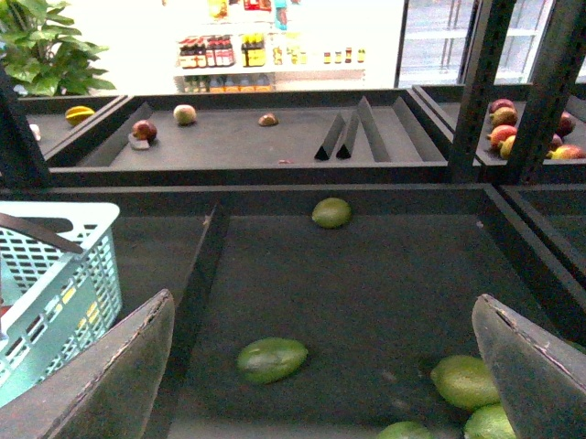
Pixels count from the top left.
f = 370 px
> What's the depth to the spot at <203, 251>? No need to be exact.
70 centimeters
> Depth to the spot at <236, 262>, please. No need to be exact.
74 centimeters
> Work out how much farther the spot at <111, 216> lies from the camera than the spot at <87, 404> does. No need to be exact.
47 centimeters
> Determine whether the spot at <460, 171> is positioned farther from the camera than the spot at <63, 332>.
Yes
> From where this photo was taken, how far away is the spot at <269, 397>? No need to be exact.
50 centimeters
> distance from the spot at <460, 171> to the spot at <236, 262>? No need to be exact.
57 centimeters
